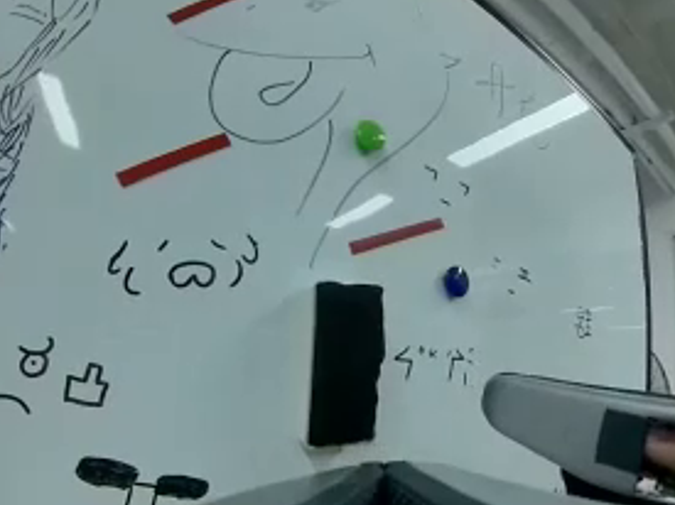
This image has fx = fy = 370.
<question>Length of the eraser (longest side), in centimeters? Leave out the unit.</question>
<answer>12.1</answer>
